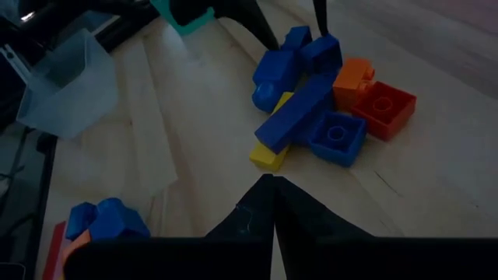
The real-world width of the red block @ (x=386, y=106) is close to 36 millimeters.
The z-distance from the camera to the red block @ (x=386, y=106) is 190 millimeters.
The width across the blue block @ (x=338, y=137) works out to 35 millimeters.
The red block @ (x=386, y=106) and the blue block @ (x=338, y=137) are 43 millimeters apart.
